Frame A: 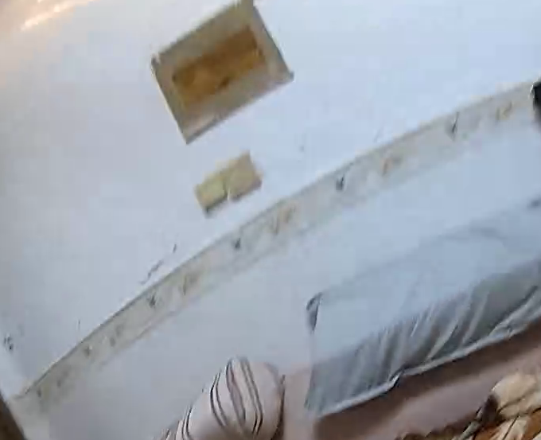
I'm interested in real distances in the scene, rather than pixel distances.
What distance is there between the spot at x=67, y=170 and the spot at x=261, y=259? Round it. 2ft
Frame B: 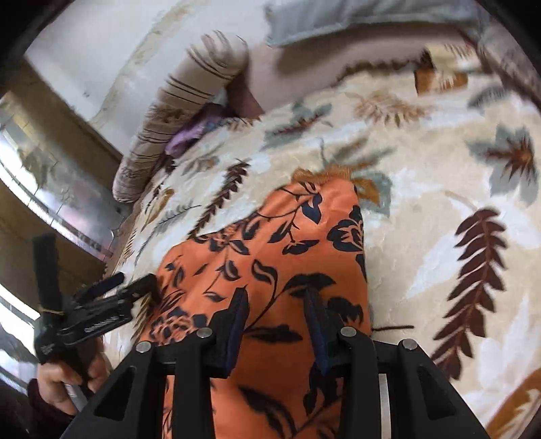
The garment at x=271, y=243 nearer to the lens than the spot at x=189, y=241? yes
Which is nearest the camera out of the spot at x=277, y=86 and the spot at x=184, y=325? the spot at x=184, y=325
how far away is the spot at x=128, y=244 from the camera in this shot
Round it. 2ft
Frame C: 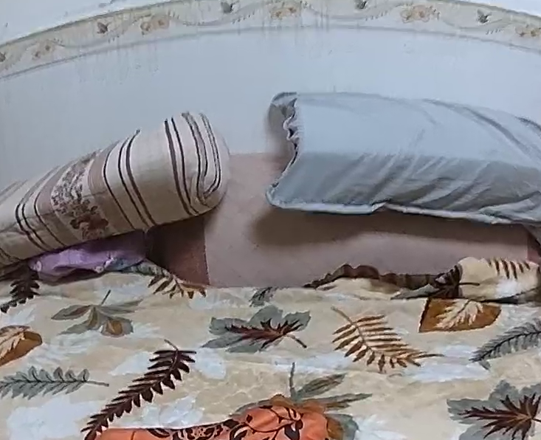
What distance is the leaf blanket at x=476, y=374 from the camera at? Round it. 2ft
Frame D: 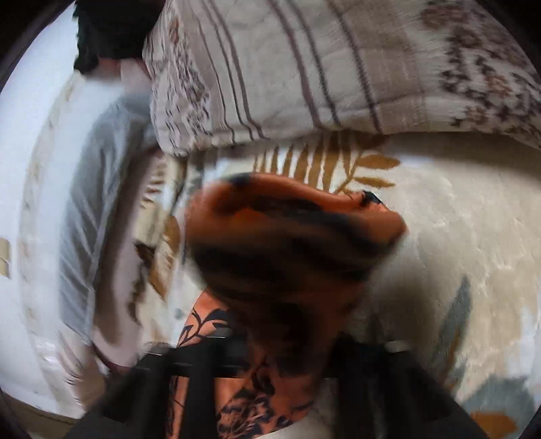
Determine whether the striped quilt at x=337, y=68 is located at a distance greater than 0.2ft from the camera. yes
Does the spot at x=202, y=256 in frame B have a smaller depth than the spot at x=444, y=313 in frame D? no
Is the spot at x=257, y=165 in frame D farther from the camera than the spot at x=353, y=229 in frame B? yes
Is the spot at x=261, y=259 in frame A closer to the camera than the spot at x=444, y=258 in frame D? no
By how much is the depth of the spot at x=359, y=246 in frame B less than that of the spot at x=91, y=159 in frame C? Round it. 2ft
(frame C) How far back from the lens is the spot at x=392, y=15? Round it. 3ft
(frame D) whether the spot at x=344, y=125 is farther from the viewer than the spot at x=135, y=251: no
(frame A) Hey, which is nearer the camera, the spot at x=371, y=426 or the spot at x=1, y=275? the spot at x=371, y=426
